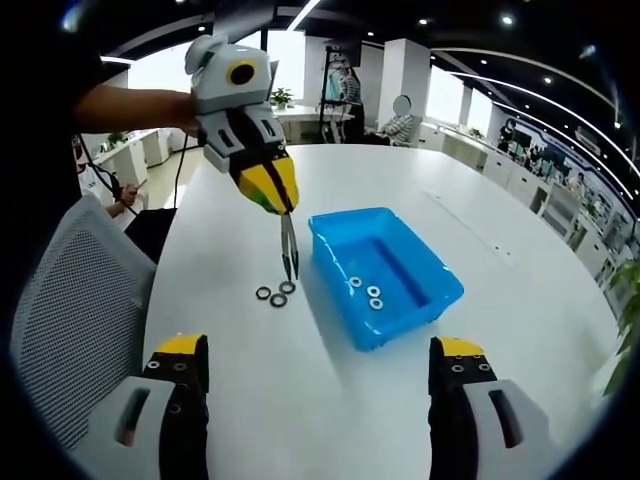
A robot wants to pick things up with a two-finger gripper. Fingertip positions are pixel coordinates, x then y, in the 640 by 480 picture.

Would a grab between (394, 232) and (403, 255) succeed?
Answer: No

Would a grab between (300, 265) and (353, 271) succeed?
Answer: No

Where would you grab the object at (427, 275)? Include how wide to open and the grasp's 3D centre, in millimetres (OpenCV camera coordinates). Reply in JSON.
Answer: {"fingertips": [[406, 306], [425, 348]], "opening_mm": 50, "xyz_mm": [93, 81, 182]}

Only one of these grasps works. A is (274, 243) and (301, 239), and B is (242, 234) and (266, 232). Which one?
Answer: A

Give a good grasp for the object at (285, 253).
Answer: [[266, 261], [307, 232]]

